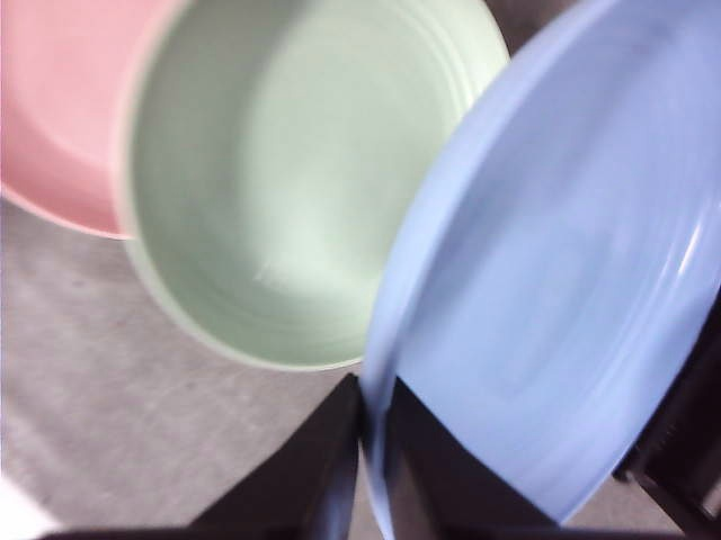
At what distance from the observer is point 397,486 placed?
0.321 feet

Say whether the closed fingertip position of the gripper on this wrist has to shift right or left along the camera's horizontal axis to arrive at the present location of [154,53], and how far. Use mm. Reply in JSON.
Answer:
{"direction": "left", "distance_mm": 75}

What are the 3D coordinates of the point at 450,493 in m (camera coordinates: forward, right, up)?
(0.072, 0.011, -0.032)

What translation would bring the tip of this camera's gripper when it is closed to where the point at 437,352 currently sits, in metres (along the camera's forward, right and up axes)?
(0.041, 0.021, 0.002)

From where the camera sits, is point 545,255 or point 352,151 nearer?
point 545,255

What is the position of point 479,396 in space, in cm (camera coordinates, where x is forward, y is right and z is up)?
(18.5, 4.0, -4.7)

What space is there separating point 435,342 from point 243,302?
0.118 m

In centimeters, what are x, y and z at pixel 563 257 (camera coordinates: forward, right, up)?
(18.6, 7.1, 0.4)

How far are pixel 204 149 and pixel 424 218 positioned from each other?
14.6 centimetres

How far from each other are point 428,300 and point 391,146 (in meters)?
0.137

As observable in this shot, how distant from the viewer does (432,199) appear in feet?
0.328

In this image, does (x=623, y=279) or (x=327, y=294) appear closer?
(x=623, y=279)

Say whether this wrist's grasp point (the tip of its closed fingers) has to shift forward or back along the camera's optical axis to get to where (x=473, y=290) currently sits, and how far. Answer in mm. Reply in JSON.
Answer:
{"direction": "forward", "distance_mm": 44}

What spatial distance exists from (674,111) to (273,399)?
26.4cm

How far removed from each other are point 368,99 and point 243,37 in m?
0.069

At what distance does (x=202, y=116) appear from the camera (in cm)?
20.8

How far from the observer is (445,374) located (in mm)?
169

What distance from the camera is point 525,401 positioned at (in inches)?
7.95

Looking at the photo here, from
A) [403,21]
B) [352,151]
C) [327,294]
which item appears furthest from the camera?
[327,294]

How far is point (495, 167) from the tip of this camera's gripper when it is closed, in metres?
0.070

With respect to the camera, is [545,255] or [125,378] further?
[125,378]

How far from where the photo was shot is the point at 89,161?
28.5 cm

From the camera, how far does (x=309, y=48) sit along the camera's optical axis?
0.737 feet

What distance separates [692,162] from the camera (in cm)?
19.5

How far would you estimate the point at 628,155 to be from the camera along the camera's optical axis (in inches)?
7.03

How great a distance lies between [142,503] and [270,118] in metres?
0.277

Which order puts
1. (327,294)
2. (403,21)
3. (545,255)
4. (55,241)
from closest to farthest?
(545,255) → (403,21) → (327,294) → (55,241)
